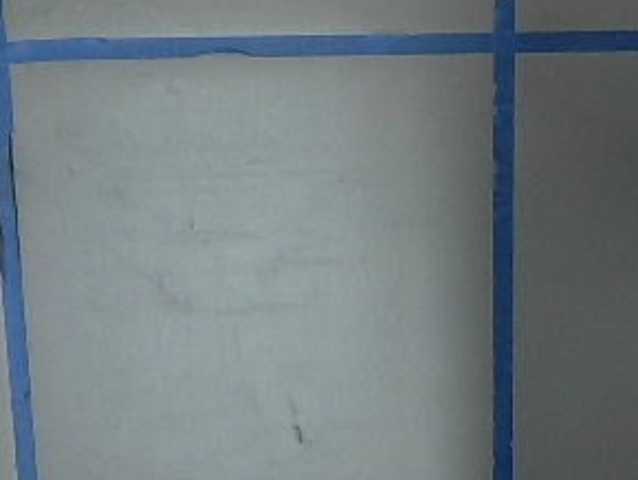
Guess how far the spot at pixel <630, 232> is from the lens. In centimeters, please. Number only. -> 48.7
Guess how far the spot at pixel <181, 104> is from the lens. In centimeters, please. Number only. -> 48.8
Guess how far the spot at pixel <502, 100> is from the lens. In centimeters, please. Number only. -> 47.6
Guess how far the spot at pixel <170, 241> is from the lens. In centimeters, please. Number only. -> 50.5
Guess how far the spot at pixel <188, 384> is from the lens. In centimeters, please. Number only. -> 52.2
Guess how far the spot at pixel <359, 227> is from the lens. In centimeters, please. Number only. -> 49.7
